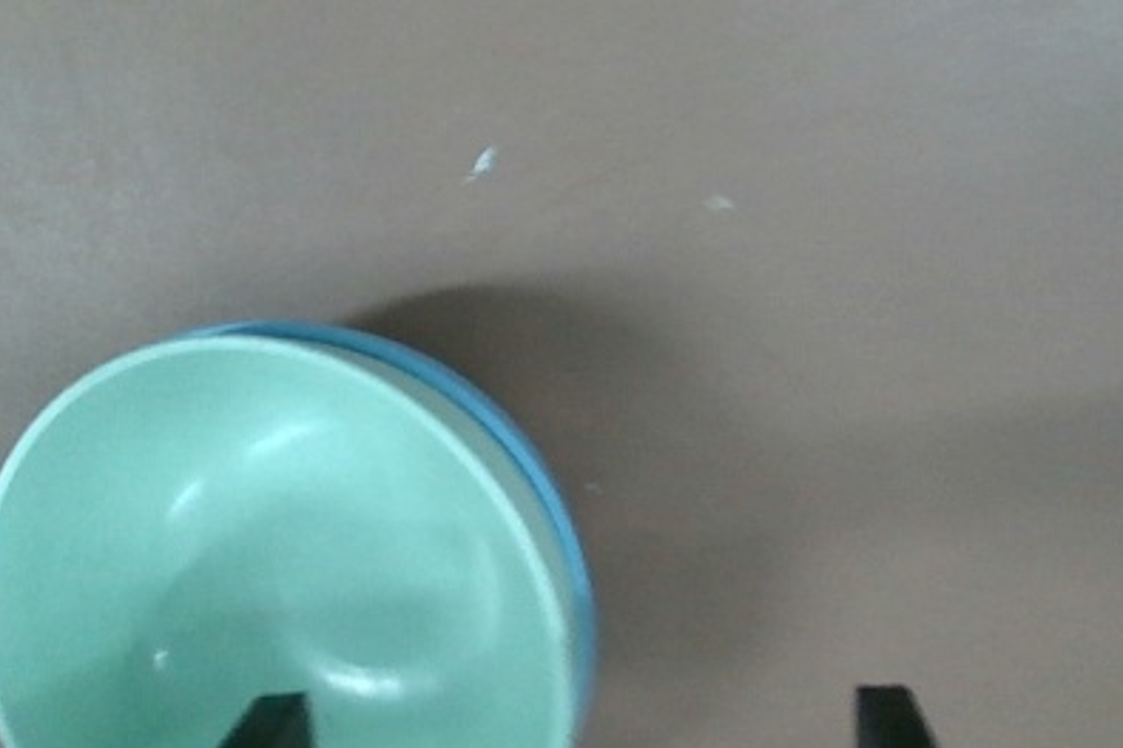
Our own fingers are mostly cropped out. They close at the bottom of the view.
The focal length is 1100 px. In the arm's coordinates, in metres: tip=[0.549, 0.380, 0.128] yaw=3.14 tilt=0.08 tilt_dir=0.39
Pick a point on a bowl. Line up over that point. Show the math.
Bowl: at (248, 510)
Spot straight below the gripper: (646, 482)
Gap right in the image: about -0.098 m
Gap up in the image: about -0.002 m
Image right, in the arm's axes = (cos(yaw), sin(yaw)) = (cos(3.14), sin(3.14)) = (-1.000, 0.002)
Image up, in the arm's axes = (-sin(yaw), cos(yaw)) = (-0.002, -1.000)
Move = gap right * image right + gap up * image up = -0.098 * (-1.000, 0.002) + (-0.002) * (-0.002, -1.000) = (0.098, 0.002) m
New position = tip + move = (0.549, 0.380) + (0.098, 0.002) = (0.647, 0.382) m
Distance to move = sqrt(0.098^2 + 0.002^2) = 0.098 m
Lined up before the move (within 0.02 m)? 0.098 >= 0.02, so no
